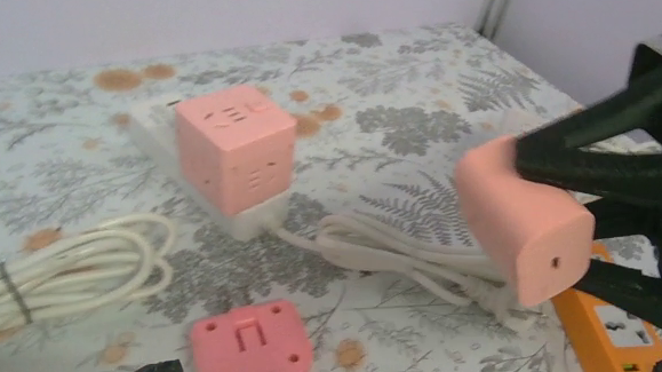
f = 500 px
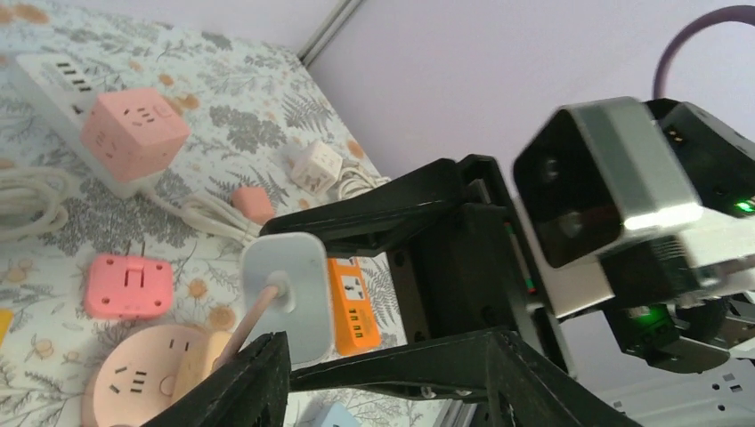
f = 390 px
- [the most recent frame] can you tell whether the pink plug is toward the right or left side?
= left
